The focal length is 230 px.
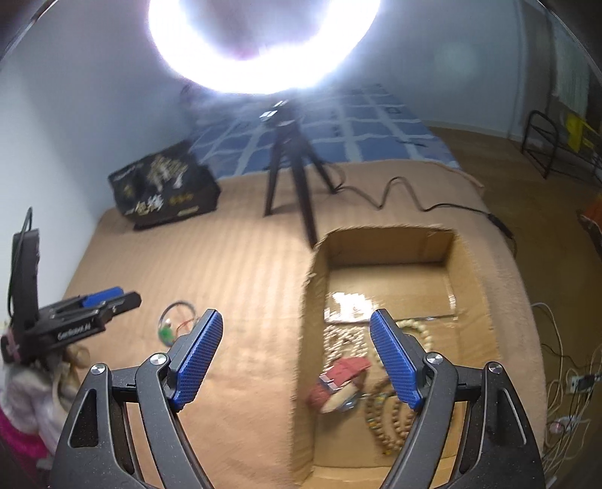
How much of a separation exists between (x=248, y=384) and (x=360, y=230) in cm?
21.3

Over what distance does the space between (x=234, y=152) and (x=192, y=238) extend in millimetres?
355

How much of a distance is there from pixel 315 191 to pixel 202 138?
0.68m

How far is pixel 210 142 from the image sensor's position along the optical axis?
0.75m

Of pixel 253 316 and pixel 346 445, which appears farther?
pixel 253 316

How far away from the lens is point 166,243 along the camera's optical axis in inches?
15.98

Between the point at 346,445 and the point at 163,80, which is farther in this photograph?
the point at 163,80

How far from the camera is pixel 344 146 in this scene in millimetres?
533

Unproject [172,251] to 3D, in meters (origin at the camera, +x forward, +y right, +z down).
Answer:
(0.387, -0.231, 0.003)

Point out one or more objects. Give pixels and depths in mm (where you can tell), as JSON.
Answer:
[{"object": "red watch", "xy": [341, 384], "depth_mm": 154}, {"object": "bangle", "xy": [179, 320]}, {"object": "cardboard box", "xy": [470, 286], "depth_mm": 190}]

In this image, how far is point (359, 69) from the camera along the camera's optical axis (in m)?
1.05

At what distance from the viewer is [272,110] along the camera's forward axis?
0.797ft

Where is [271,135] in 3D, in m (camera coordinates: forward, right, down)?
(0.675, -0.082, -0.368)

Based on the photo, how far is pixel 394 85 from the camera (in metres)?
1.09

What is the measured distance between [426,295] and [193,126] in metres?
1.18

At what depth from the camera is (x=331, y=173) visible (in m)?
0.44

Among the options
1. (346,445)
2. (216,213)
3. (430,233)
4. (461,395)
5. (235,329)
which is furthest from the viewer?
(216,213)

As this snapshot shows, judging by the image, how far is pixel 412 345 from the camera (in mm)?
81
